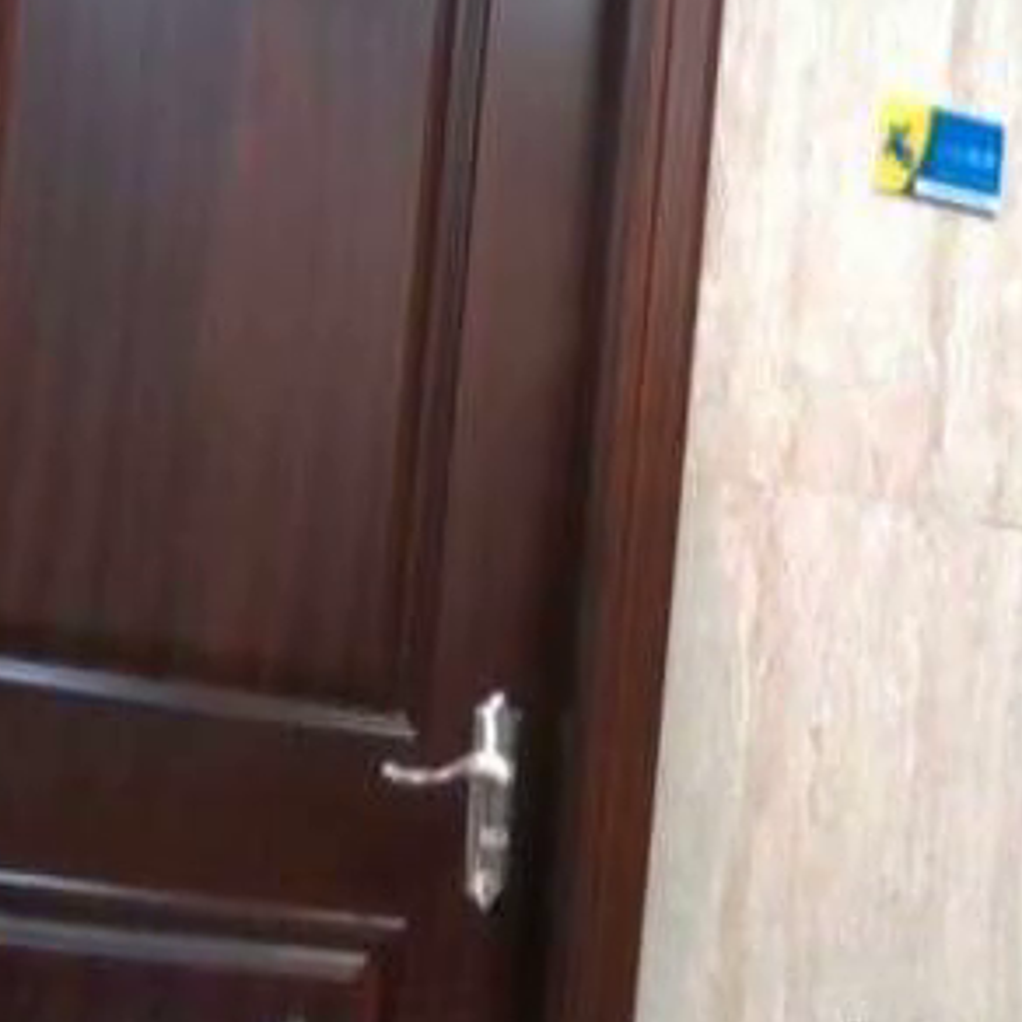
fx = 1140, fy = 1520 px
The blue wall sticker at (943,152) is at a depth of 101.3 centimetres.
